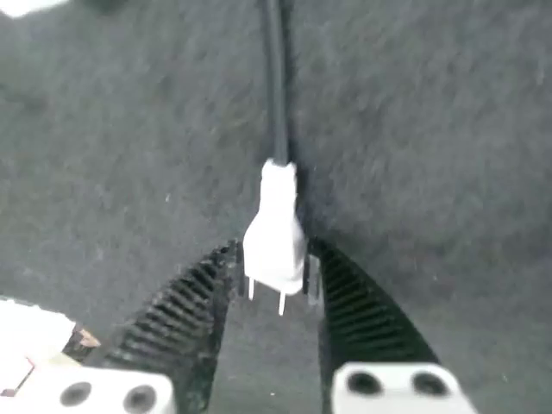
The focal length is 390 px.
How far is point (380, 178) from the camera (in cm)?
11.2
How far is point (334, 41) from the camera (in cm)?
9.3
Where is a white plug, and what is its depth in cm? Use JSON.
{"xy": [274, 243], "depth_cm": 11.7}
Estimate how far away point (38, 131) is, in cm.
12.7
